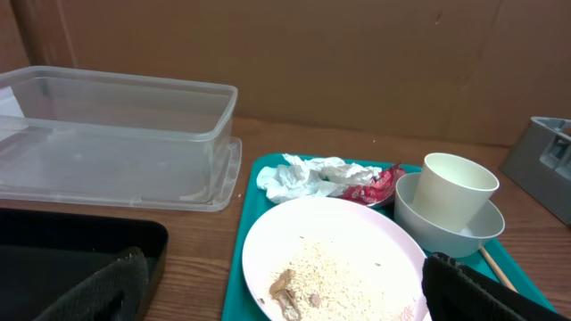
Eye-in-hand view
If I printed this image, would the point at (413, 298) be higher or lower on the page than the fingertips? In the image, the point at (413, 298) appears lower than the fingertips.
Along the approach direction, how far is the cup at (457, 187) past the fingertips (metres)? Something like 0.180 metres.
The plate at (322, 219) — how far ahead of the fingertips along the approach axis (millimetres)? Around 208 millimetres to go.
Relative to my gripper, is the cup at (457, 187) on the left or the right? It's right for the cup at (457, 187).
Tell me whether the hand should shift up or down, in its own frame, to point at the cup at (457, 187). In the gripper's own frame, the vertical direction toward the cup at (457, 187) is down.
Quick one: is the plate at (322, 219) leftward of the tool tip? no
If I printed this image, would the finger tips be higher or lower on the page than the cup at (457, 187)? In the image, the finger tips appear lower than the cup at (457, 187).
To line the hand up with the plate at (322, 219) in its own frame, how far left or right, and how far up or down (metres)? It's 0.043 metres to the right and 0.142 metres down in the gripper's frame.
